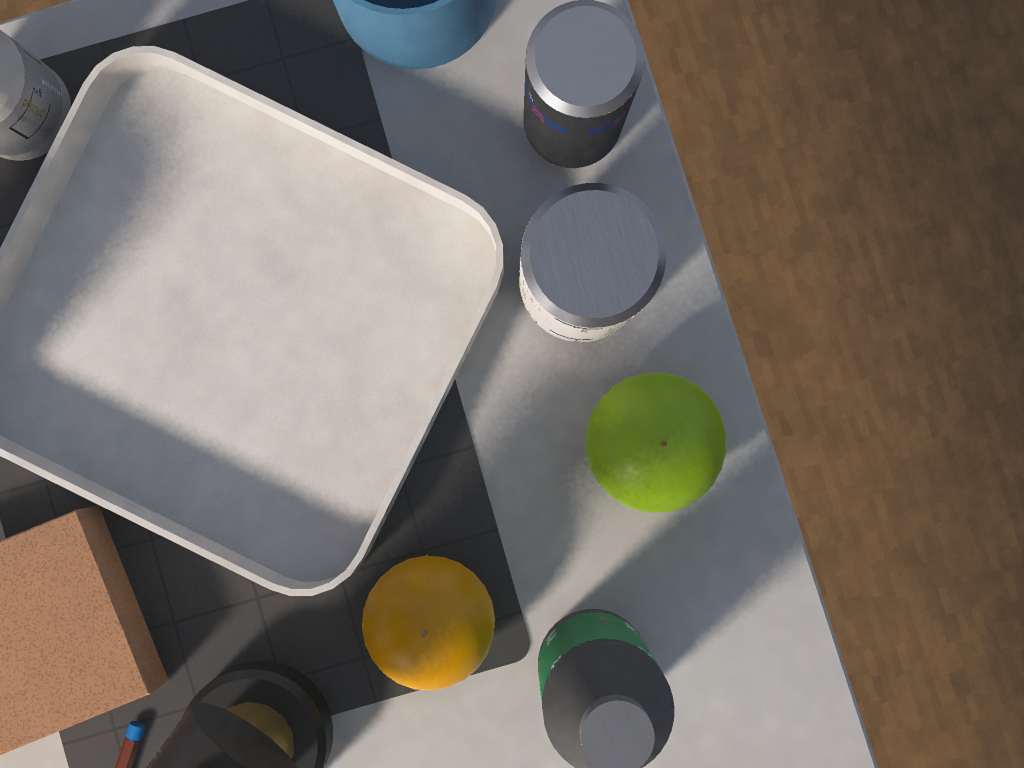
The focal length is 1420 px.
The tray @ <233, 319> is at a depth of 0.756 metres.
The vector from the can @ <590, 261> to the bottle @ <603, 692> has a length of 0.190 metres.
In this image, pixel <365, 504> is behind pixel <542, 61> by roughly 0.124 metres.
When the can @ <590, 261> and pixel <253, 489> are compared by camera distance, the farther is pixel <253, 489>.
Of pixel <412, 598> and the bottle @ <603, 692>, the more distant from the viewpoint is pixel <412, 598>.
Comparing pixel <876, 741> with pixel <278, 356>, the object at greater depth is pixel <876, 741>.
